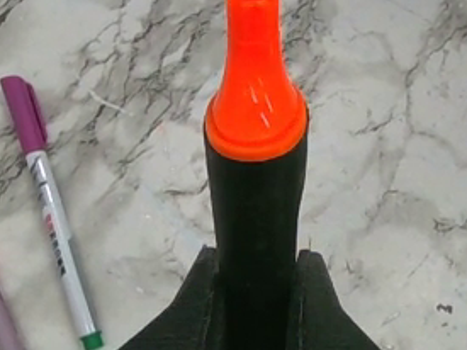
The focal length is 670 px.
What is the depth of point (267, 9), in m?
0.098
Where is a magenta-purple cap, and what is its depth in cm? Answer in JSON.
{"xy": [29, 123], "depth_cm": 32.8}
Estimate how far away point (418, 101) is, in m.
0.403
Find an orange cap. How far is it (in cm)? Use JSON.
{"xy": [255, 118], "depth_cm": 10.1}
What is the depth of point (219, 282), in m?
0.120
